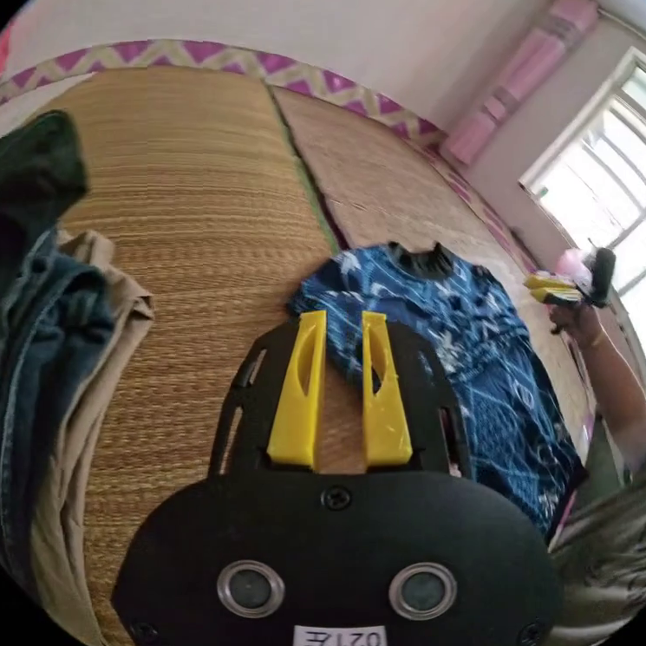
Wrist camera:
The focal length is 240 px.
Of the spot at (x=534, y=438) and the spot at (x=460, y=251), the one with the larger depth is the spot at (x=460, y=251).
Of the spot at (x=264, y=228) and the spot at (x=414, y=262), the one with the larger depth is the spot at (x=414, y=262).
The camera sees the spot at (x=420, y=163) at a depth of 1049 mm.
Relative to the camera, the spot at (x=518, y=321) sits at a depth of 497 mm.
